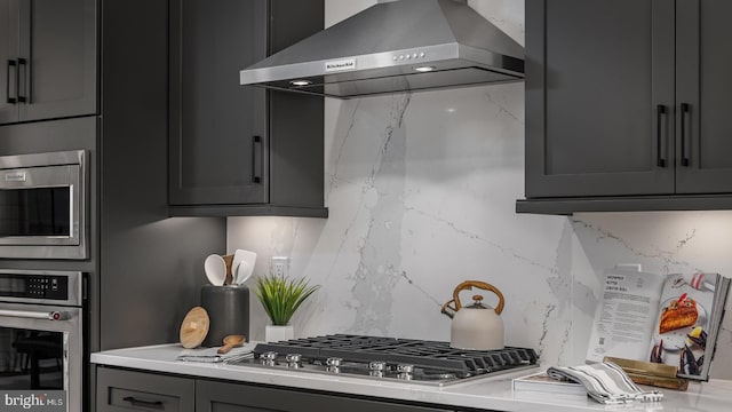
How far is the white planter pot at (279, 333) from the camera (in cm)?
352.5
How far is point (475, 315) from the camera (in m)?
2.965
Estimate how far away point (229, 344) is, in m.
3.426
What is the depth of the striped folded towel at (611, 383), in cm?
236.9
